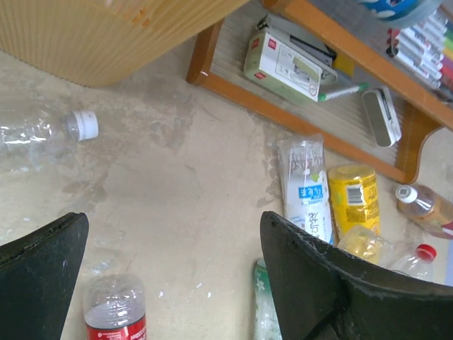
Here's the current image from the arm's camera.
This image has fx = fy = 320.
[INFO] lens-to-bottle at [116, 293] distance: 12in
[INFO] the bottle at [116, 293] left/right of gripper: left
